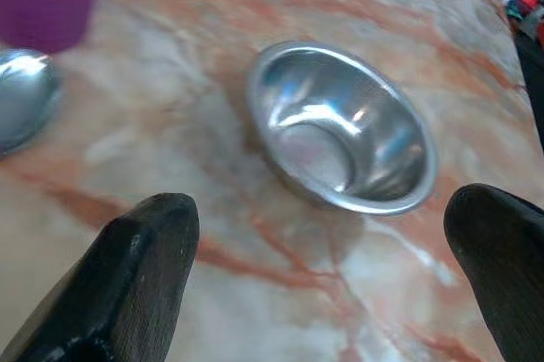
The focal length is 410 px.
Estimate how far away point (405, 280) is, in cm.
23.2
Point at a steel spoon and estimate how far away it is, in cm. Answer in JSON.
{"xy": [6, 113], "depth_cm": 17.2}
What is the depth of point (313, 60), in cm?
24.9
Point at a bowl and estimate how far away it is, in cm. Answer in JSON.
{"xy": [341, 132], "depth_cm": 26.9}
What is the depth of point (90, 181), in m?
0.19
